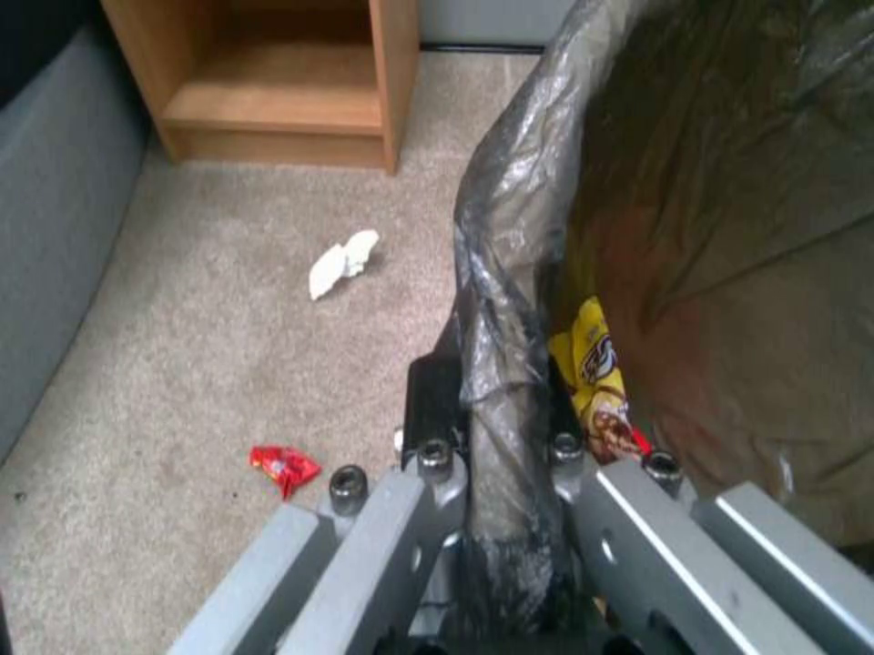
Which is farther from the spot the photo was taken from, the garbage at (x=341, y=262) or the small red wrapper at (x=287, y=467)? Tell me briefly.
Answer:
The garbage is further away.
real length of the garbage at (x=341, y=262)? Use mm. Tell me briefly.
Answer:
About 110 millimetres, I think.
